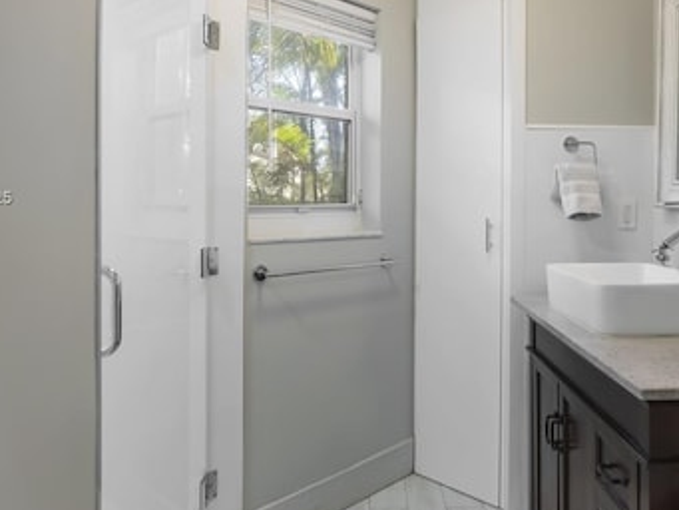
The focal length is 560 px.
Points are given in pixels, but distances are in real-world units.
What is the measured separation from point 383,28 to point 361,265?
103 cm

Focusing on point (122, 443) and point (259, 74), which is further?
point (259, 74)

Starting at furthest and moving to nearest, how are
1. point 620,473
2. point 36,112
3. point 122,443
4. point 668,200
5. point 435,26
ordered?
point 435,26, point 668,200, point 122,443, point 620,473, point 36,112

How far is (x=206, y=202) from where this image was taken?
189 centimetres

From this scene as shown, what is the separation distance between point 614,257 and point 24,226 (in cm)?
211

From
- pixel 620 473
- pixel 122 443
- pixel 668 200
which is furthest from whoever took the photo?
pixel 668 200

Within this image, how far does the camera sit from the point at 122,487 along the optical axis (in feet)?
5.18

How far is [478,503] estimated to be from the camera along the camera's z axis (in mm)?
2387

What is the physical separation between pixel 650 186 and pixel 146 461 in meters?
2.01

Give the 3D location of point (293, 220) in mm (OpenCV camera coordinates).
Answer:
(-175, -150, 2307)

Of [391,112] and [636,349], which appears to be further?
[391,112]

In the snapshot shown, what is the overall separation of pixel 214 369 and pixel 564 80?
169 cm

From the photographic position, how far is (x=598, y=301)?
4.80 ft

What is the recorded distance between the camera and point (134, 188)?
1532mm

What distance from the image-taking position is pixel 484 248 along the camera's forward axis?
229 cm

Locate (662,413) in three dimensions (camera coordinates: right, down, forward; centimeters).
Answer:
(63, 30, 107)

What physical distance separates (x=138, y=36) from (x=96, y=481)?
114 cm

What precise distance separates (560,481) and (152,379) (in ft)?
4.00

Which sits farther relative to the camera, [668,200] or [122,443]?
[668,200]

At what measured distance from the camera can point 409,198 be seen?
251 centimetres

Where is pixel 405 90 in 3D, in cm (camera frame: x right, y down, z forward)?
(30, -74, 245)

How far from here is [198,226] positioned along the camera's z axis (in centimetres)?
187

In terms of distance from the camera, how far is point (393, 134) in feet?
7.95
